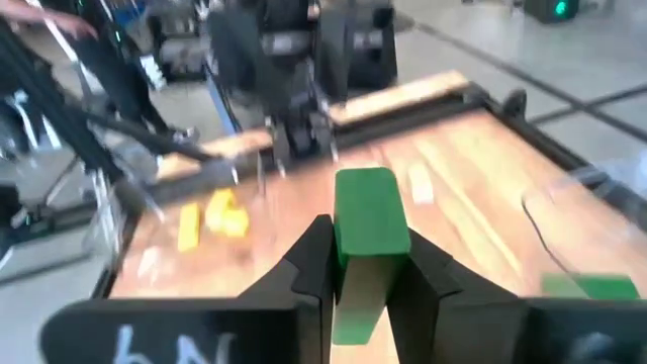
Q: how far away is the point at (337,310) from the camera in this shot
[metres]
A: around 0.094 m
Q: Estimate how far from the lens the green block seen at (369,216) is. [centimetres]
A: around 7.8 cm
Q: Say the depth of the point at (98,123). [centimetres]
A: around 52.4 cm
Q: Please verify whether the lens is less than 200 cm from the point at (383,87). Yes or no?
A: no
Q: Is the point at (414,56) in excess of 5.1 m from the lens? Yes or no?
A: no
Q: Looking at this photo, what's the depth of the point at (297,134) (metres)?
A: around 0.617 m
